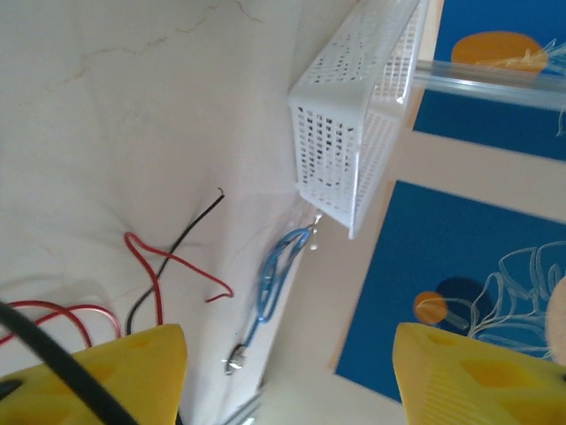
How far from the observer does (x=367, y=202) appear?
0.575 meters

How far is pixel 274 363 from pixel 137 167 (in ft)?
2.012

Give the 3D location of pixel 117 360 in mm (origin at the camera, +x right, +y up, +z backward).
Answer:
(-35, -31, -72)

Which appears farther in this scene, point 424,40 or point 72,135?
point 424,40

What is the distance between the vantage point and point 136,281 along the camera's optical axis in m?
0.264

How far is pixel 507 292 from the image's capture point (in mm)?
636

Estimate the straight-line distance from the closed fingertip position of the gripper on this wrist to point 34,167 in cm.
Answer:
15.8

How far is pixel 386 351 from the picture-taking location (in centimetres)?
67.4

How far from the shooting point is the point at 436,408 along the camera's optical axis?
6.9cm

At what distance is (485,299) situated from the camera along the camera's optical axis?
0.644m

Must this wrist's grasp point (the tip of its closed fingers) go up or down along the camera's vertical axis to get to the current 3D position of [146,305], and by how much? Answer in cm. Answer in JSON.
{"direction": "down", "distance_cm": 4.1}

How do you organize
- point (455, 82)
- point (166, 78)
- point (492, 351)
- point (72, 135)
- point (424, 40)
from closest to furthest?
point (492, 351)
point (72, 135)
point (166, 78)
point (424, 40)
point (455, 82)

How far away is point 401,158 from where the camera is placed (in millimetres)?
731

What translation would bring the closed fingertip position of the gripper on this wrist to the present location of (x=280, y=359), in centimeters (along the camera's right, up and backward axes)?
(-0.7, -27.6, -63.5)

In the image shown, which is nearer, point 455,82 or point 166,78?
point 166,78

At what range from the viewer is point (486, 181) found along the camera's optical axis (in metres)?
0.678

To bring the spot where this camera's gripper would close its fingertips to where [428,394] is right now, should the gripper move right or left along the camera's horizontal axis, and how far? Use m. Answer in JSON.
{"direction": "right", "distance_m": 0.029}

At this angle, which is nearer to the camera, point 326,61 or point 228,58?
point 228,58

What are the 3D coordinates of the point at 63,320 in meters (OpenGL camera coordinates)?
(-0.136, -0.067, -0.213)

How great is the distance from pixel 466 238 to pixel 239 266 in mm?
476

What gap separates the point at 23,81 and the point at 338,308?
0.656 meters

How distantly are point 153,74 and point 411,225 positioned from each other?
0.601 meters

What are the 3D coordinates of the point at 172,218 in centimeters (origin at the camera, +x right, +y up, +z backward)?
(-9.0, -0.5, -28.4)

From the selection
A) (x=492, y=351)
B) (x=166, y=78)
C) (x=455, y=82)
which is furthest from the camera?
(x=455, y=82)

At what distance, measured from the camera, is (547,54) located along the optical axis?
1.929 ft

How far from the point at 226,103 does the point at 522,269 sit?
2.050 ft

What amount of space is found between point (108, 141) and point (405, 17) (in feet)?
1.253
